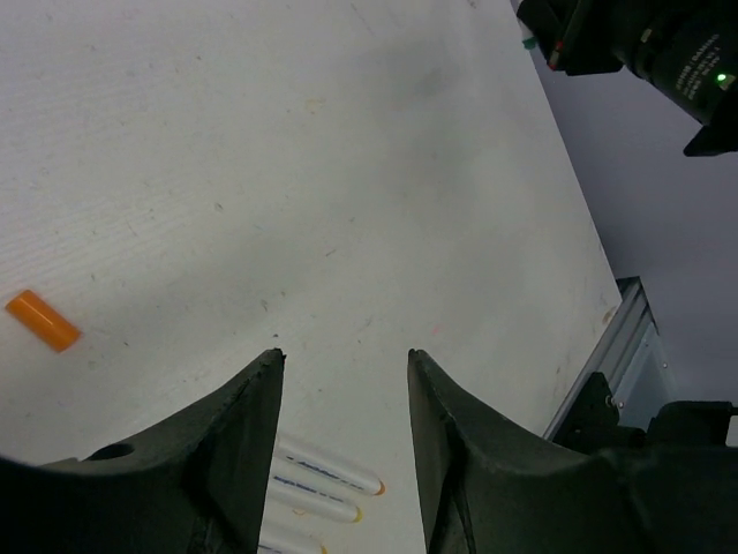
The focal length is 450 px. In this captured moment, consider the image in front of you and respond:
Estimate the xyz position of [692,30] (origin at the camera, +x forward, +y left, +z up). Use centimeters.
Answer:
(23.9, -17.0, 13.4)

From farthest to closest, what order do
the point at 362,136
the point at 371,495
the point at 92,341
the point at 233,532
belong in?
the point at 362,136 > the point at 371,495 > the point at 92,341 > the point at 233,532

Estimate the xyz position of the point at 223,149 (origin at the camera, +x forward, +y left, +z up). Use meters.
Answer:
(0.275, 0.094, 0.080)

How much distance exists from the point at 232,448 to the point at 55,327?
0.166 metres

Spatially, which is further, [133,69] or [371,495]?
[371,495]

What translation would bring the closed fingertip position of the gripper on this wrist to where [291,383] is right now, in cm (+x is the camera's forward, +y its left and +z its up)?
(13.7, 4.6, -4.1)

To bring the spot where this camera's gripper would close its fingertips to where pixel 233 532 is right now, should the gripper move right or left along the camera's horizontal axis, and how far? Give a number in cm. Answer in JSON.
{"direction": "left", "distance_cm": 2.1}

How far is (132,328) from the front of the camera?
230 millimetres

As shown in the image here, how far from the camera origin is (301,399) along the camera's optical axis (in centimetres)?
28.8

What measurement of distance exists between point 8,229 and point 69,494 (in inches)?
8.60

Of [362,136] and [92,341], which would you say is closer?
[92,341]

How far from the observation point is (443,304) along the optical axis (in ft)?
1.266

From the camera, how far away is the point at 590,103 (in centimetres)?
57.0

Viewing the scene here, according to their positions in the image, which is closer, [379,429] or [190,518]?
[190,518]

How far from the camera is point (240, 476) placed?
9.6 cm

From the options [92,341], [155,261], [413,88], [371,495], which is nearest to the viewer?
[92,341]

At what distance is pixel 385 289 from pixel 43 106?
9.13 inches

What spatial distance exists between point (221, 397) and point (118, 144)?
197 mm

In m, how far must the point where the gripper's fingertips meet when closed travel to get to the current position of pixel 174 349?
0.139

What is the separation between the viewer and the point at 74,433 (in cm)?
20.9

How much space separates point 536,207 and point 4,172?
0.466m

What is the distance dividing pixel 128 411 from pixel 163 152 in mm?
141

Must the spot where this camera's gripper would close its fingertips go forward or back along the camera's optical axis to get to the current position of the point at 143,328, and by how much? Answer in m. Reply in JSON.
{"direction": "forward", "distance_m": 0.086}

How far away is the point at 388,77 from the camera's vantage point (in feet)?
1.239

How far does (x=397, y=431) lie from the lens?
13.19 inches

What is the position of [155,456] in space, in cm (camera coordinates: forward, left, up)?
(7.1, 3.5, -2.8)

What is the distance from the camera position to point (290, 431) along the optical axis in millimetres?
280
